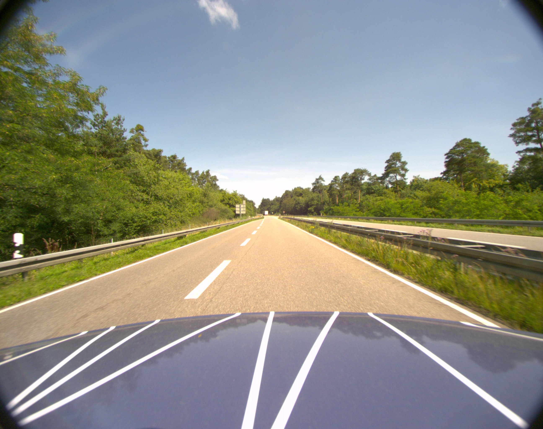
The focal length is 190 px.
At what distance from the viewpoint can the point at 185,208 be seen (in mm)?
28902

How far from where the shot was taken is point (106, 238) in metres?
16.2

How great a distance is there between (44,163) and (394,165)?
57.7 meters

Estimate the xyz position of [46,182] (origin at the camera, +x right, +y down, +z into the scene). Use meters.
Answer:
(-7.93, -1.18, 6.69)

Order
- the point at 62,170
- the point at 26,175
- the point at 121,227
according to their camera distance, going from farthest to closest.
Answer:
the point at 121,227
the point at 62,170
the point at 26,175

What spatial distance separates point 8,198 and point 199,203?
28338 mm

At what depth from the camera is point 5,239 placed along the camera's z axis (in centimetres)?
877

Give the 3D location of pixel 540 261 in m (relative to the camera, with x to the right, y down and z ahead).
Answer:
(8.01, 1.35, 5.70)

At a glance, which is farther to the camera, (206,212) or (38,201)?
(206,212)

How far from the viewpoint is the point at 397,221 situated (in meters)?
21.7

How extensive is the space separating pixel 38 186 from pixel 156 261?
4.51 metres

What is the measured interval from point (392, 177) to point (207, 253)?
172 ft

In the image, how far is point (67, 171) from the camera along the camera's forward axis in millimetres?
7722

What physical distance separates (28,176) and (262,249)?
356 inches

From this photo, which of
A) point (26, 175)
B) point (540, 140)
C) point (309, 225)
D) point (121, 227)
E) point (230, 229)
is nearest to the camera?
point (26, 175)

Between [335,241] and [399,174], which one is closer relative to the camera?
[335,241]

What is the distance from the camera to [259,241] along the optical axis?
11725mm

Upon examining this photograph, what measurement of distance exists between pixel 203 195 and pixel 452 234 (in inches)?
1460

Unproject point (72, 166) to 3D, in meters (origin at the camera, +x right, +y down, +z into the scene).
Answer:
(-8.30, -2.06, 7.92)

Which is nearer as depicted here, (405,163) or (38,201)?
(38,201)

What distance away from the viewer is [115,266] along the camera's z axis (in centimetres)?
638

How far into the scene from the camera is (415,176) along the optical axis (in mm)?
71522

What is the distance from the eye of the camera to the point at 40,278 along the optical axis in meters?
5.44
